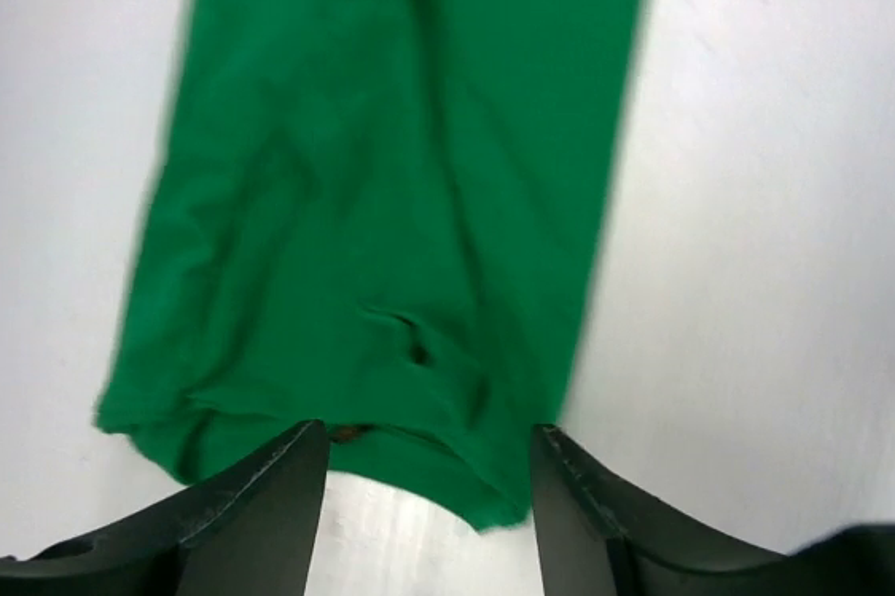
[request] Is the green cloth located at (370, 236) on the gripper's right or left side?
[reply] Left
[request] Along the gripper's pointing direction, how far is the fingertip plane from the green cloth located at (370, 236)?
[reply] 13.4 centimetres
